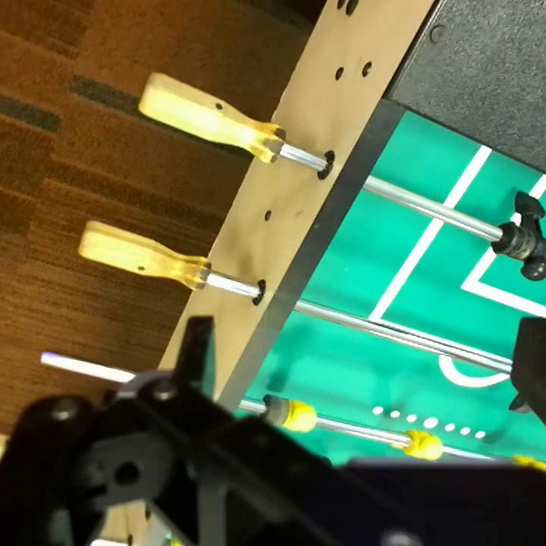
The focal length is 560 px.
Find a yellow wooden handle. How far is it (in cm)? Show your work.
Location: (179, 105)
Edges: (144, 90), (280, 147)
Apparent size = sqrt((280 - 144)^2 + (147 - 90)^2) = 147 px
Real size ≈ 12.2 cm
Distance = focal length * real size / apparent size = 560 * 12.2 / 147 = 46.5 cm
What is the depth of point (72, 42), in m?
1.216
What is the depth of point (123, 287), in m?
1.551
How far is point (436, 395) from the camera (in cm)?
82.6
